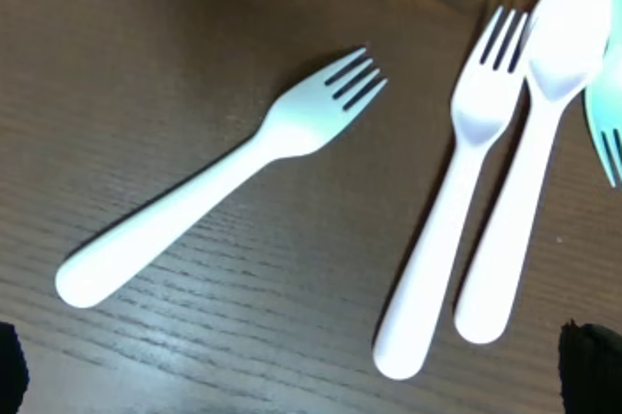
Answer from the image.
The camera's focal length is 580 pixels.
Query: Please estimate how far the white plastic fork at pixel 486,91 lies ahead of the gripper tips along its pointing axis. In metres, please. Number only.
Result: 0.153
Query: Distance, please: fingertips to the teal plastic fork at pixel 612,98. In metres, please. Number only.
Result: 0.208
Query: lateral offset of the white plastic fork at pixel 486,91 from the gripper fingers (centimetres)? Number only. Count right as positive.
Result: +8.4
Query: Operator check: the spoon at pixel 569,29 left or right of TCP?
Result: right
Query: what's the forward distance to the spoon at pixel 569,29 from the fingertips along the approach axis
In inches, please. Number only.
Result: 6.3
